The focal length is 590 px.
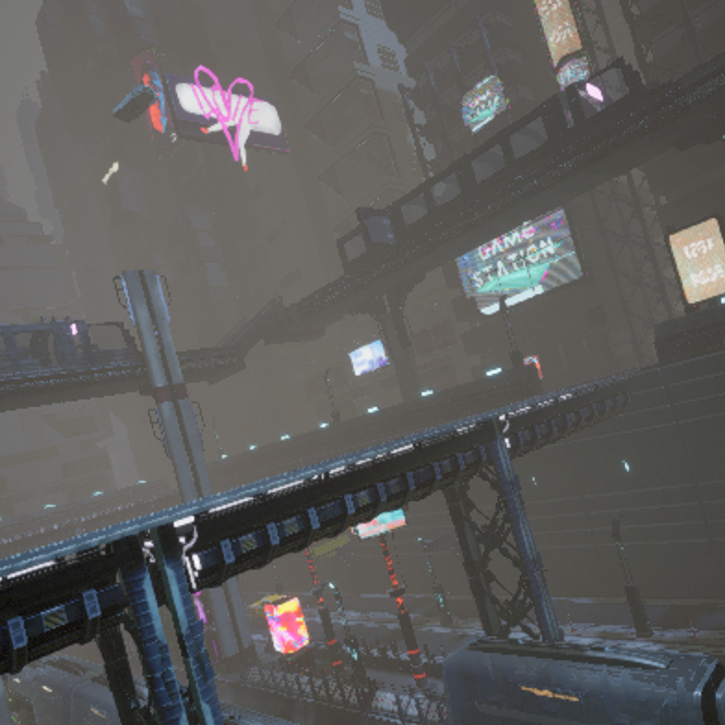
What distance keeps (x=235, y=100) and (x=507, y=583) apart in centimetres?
5645

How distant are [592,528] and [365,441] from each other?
1818cm

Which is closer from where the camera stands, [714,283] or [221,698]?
[221,698]

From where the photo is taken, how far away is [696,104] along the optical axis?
94.7 ft

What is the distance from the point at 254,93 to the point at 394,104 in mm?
18822

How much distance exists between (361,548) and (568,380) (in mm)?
20770

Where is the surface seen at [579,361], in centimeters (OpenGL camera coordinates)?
(1590, -15, -4386)

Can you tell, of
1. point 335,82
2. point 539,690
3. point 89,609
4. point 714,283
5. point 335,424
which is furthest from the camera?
point 335,82

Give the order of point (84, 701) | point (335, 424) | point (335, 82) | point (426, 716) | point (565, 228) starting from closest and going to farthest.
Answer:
1. point (426, 716)
2. point (84, 701)
3. point (565, 228)
4. point (335, 424)
5. point (335, 82)

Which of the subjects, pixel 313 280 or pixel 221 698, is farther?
pixel 313 280

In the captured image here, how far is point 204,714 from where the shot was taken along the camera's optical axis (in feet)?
39.5

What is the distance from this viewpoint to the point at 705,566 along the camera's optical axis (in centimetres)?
2932

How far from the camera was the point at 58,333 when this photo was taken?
3629cm

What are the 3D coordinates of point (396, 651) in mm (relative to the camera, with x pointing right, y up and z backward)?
(1876, -16010, -31268)

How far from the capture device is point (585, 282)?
44500mm

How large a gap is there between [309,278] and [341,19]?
2609 cm

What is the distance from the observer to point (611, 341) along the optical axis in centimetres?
4214

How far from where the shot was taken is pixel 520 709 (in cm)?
1732

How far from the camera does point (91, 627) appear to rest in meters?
11.3

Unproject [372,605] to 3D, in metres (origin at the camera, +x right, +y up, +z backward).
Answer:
(0.76, -18.47, -43.14)

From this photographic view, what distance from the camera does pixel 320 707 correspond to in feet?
93.7

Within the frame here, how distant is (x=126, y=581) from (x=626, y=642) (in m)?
24.4

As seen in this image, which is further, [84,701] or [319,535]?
[84,701]
